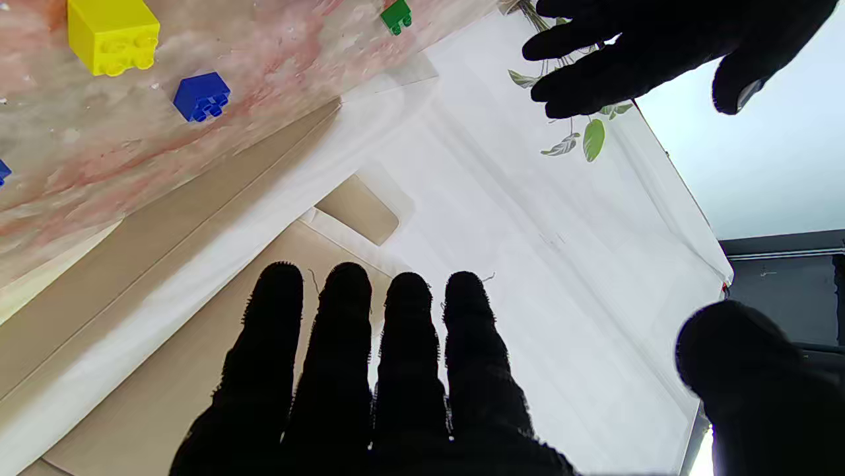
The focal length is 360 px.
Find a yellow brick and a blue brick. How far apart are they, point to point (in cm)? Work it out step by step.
Yellow brick: at (113, 34), depth ≈ 17.1 cm
Blue brick: at (201, 96), depth ≈ 28.8 cm
Offset across the image ≈ 2.9 cm
Depth offset = 28.8 - 17.1 = 11.7 cm
Straight-line distance = sqrt(offset across the image^2 + depth offset^2) = sqrt(2.9^2 + 11.7^2) = 12.1 cm
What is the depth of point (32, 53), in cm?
17.0
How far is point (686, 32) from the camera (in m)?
0.21
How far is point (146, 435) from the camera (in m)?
0.41
